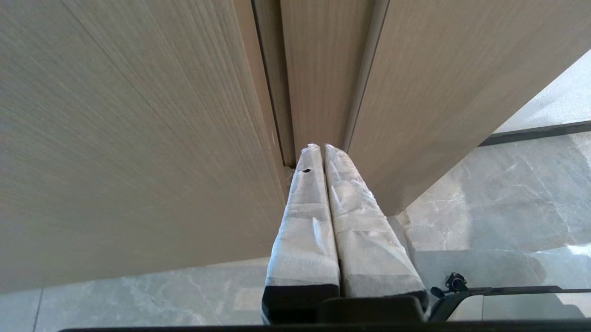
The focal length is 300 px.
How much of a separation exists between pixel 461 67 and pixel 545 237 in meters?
0.68

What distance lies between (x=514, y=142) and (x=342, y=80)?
76.8cm

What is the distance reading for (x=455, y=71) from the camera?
242 millimetres

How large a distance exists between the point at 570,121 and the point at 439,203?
44.4 cm

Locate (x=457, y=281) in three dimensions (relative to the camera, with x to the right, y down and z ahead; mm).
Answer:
(290, 197, 535)

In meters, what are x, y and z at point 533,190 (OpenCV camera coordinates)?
(0.588, 0.046, 0.737)

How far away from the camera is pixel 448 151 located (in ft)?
1.33

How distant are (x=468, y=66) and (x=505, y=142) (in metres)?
0.69

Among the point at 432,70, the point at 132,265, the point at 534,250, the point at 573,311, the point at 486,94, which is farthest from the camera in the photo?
the point at 534,250

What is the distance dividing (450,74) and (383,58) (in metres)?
0.07

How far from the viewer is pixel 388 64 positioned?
222 millimetres

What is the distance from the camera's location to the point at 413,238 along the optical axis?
70.2 cm

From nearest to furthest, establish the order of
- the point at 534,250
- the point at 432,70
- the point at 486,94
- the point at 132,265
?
the point at 432,70, the point at 486,94, the point at 132,265, the point at 534,250

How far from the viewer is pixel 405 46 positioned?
20.9 cm

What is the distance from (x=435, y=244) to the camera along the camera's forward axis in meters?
0.69

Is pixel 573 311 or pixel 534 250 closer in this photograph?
pixel 573 311

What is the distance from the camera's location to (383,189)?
519 mm

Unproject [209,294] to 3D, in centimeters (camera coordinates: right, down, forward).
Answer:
(-18.9, 27.6, 67.7)

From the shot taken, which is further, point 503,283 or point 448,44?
point 503,283

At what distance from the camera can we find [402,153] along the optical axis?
385 millimetres

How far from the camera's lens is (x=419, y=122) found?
314mm

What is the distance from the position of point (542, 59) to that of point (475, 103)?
6.2 centimetres

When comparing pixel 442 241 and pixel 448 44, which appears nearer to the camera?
pixel 448 44
